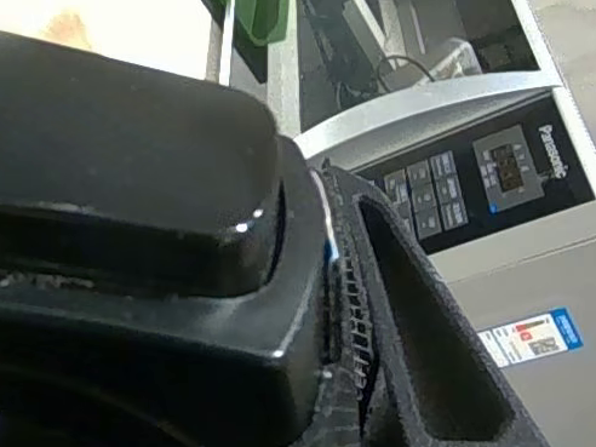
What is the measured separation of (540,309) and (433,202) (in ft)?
0.29

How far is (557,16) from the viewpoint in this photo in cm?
109.9

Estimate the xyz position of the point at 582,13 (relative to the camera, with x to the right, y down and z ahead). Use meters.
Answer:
(0.364, -0.273, 1.087)

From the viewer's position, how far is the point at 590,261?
45.8 centimetres

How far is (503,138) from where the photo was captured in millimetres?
492

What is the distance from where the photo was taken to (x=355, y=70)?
2.034ft

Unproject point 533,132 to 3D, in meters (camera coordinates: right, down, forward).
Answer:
(0.135, -0.053, 0.485)

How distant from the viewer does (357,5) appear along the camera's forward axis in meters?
0.68

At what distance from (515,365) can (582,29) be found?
0.68 metres

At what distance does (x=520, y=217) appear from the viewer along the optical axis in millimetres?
453

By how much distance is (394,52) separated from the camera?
0.61m

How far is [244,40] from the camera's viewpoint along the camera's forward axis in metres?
0.76

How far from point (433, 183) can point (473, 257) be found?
58 millimetres

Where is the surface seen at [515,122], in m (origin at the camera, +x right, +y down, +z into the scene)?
(0.128, -0.060, 0.496)

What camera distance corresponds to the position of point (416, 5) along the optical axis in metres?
0.63
